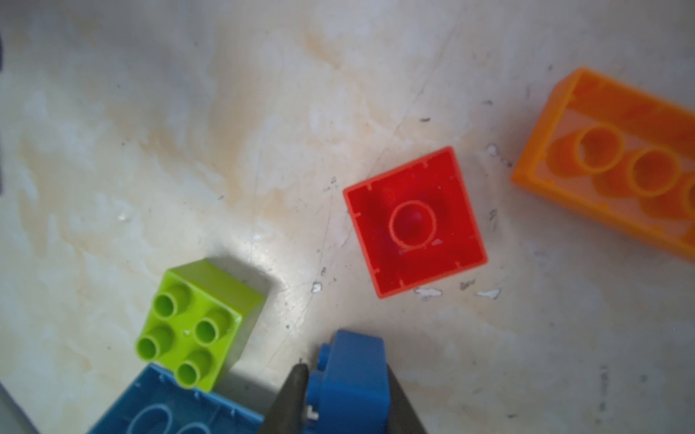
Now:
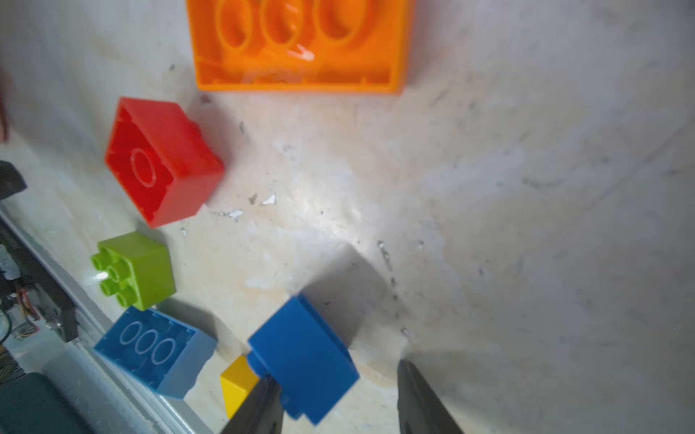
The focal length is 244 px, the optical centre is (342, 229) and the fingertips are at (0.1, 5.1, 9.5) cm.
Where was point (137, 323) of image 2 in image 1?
[164, 409]
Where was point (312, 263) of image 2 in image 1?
[512, 370]
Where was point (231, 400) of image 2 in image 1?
out of view
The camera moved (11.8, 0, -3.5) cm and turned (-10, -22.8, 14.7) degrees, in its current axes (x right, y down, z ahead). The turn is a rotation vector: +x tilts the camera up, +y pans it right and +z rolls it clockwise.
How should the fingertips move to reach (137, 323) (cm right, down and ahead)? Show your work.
In image 1: (164, 409)
Lens distortion: small
With the camera's turn undone = (164, 409) rotated by (10, 22.8, -14.7) degrees = (326, 350)
Disparity in x = 326 − 137 = 189 px
Pixels from centre = 326 − 342 = -16 px
Depth = (focal length × move right − pixels from centre × move ahead) ÷ disparity = (244 × 11.8 − (-16) × (-3.5)) ÷ 189 = (2879.2 − 56) ÷ 189 = 2823.2 ÷ 189 = 14.9 cm
Right of the camera ≈ -12.6 cm
Down from the camera ≈ 5.3 cm
From the fingertips = (right, down, depth) − fingertips = (-12.6, 5.3, 14.9) − (0.1, 5.1, 9.5) = (-12.7, 0.2, 5.4) cm
Between the fingers? no
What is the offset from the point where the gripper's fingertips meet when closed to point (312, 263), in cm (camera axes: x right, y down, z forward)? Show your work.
In image 1: (512, 370)
Lens distortion: small
With the camera's turn undone = (512, 370) rotated by (10, 22.8, -14.7) degrees = (743, 294)
Disparity in x = 743 − 312 = 431 px
Pixels from centre = 743 − 342 = 401 px
Depth = (focal length × move right − pixels from centre × move ahead) ÷ disparity = (244 × 11.8 − 401 × (-3.5)) ÷ 431 = (2879.2 − (-1403.5)) ÷ 431 = 4282.7 ÷ 431 = 9.9 cm
Right of the camera = (x − centre x) × depth ÷ focal length = (312 − 342) × 9.9 ÷ 244 = -1.2 cm
Down from the camera = (y − centre y) × depth ÷ focal length = (263 − 229) × 9.9 ÷ 244 = 1.4 cm
From the fingertips = (right, down, depth) − fingertips = (-1.2, 1.4, 9.9) − (0.1, 5.1, 9.5) = (-1.3, -3.7, 0.4) cm
Between the fingers? no
